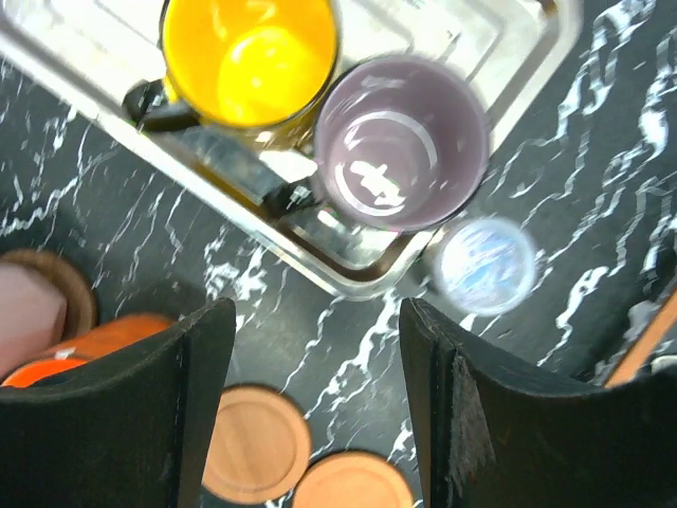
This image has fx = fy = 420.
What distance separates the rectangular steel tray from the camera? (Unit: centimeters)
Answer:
The camera is 28.1 cm from the rectangular steel tray.
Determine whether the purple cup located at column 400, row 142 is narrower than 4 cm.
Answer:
No.
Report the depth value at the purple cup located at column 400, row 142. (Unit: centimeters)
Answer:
27.8 cm, roughly.
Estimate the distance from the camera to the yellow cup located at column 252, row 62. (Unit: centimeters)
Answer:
Estimated at 27.2 cm.
